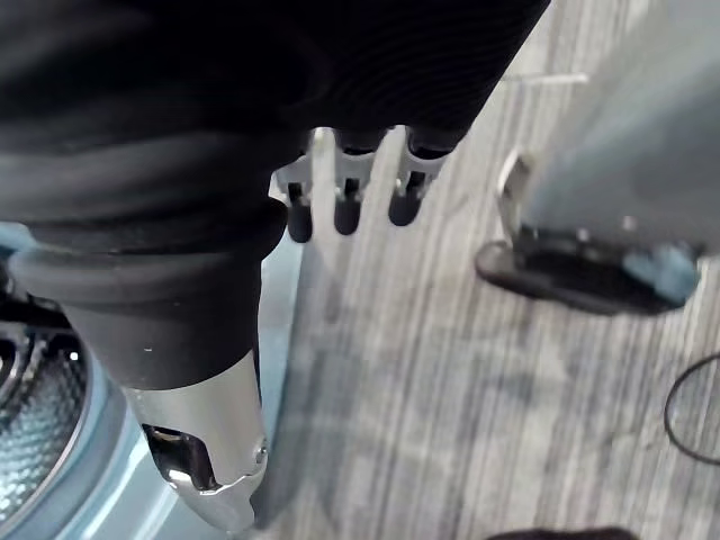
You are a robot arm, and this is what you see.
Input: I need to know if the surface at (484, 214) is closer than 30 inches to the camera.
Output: Yes
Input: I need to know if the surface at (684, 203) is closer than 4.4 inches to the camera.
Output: No
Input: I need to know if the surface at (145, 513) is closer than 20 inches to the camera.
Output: Yes
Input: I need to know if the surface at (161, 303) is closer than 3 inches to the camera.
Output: Yes
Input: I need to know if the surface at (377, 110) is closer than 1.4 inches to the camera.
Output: No
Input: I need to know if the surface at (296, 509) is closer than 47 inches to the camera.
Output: Yes
